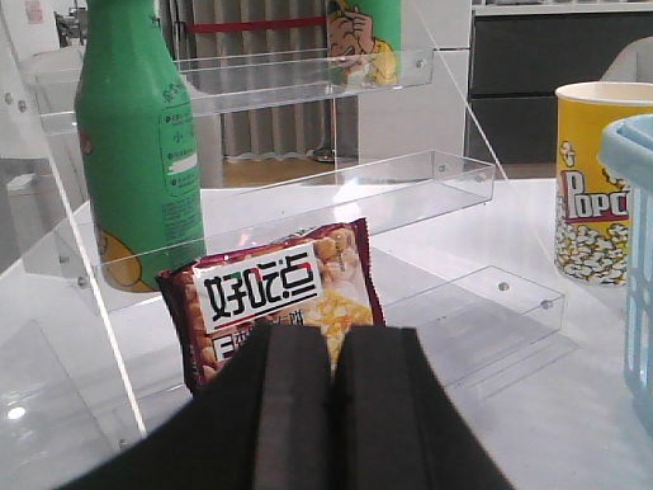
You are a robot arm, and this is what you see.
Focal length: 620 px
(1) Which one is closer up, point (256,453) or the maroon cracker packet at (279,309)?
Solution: point (256,453)
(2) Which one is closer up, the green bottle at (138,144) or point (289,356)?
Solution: point (289,356)
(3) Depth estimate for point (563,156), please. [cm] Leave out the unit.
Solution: 57.4
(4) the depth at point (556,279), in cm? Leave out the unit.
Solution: 61.4
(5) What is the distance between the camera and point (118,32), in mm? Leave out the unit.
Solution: 339
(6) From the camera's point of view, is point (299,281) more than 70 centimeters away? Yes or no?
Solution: no
